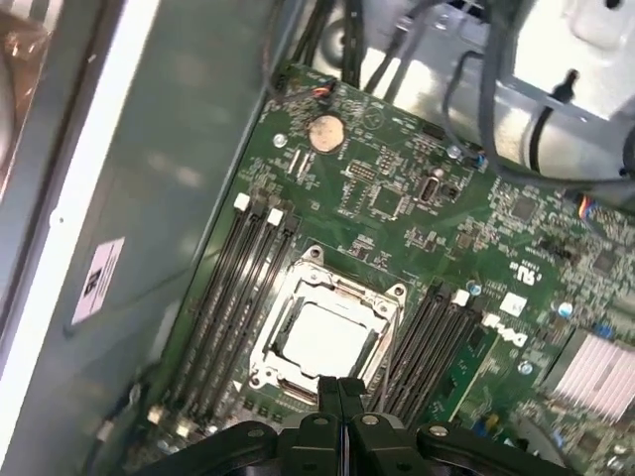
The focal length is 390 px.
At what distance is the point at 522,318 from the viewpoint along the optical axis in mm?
242

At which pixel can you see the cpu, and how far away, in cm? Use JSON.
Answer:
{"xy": [322, 342], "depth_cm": 24.3}

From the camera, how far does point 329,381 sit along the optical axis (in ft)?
0.497

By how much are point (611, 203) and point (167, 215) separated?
251 mm

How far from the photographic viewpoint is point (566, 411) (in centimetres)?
24.8

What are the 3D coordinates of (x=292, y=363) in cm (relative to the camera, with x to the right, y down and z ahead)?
(-1.5, 7.6, 24.8)

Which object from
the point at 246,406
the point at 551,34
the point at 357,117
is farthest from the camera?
the point at 246,406

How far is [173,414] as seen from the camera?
251 millimetres

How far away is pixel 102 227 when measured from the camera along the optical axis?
0.123 meters

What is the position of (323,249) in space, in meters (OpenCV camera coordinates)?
(0.005, 0.003, 0.242)

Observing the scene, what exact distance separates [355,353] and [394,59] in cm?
18.1

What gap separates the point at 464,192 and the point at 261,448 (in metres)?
0.185

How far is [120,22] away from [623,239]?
272 mm

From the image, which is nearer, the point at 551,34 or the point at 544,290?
the point at 551,34

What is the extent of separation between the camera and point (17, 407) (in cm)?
10.0

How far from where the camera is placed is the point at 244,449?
100 millimetres

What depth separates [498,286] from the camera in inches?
9.42

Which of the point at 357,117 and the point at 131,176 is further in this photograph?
the point at 357,117
